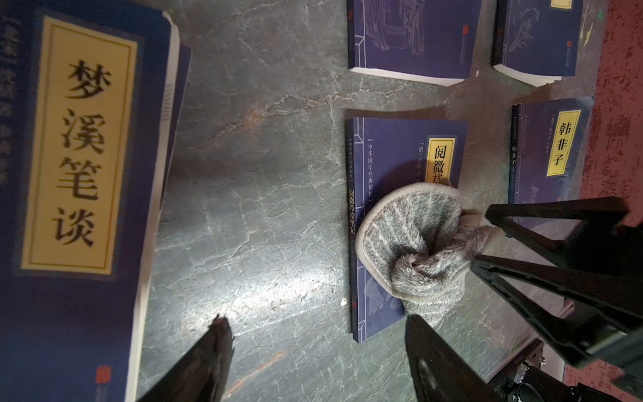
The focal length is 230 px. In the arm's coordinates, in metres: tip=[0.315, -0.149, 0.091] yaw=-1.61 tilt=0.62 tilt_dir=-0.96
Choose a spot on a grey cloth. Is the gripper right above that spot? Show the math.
Grey cloth: pixel (420, 239)
Going straight down, the gripper lands at: (264, 262)
Gap right in the picture: about 0.137 m
Gap up in the picture: about 0.003 m
Picture right, in the arm's axes = (cos(yaw), sin(yaw)) = (cos(-1.61), sin(-1.61)) = (-0.039, -0.999)
Picture up, in the arm's axes = (-sin(yaw), cos(yaw)) = (0.999, -0.039)
Move = gap right * picture right + gap up * picture up = 0.137 * (-0.039, -0.999) + 0.003 * (0.999, -0.039) = (-0.002, -0.137) m
New position = tip + move = (0.315, -0.149) + (-0.002, -0.137) = (0.313, -0.286) m
Length of the move = sqrt((-0.002)^2 + (-0.137)^2) = 0.137 m
Lined up (within 0.02 m)? 0.137 >= 0.02, so no
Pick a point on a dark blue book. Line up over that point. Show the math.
Dark blue book: pixel (537, 25)
Going straight down, the gripper lands at: (264, 262)
Gap right in the picture: about 0.348 m
Gap up in the picture: about 0.233 m
Picture right, in the arm's axes = (cos(yaw), sin(yaw)) = (cos(-1.61), sin(-1.61)) = (-0.039, -0.999)
Picture up, in the arm's axes = (-sin(yaw), cos(yaw)) = (0.999, -0.039)
Move = gap right * picture right + gap up * picture up = 0.348 * (-0.039, -0.999) + 0.233 * (0.999, -0.039) = (0.219, -0.357) m
New position = tip + move = (0.315, -0.149) + (0.219, -0.357) = (0.534, -0.506) m
Length of the move = sqrt(0.219^2 + (-0.357)^2) = 0.419 m
Already lined up (within 0.02 m)? 0.419 >= 0.02, so no
